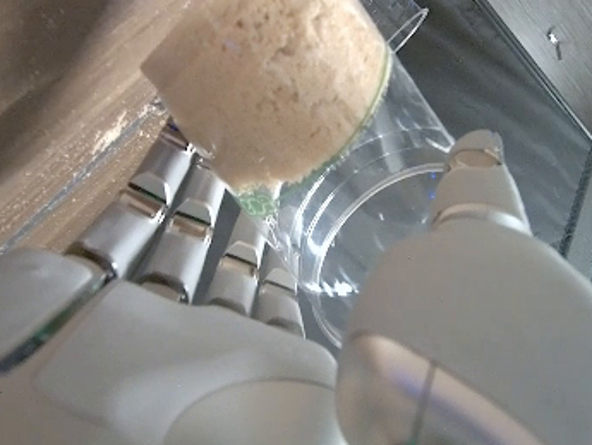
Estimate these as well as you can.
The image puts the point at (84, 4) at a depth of 122 millimeters.
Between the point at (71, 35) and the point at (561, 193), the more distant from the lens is the point at (561, 193).
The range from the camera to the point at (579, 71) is 2007 millimeters.
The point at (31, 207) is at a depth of 220 millimeters.
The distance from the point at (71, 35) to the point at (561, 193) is 1240 millimeters.
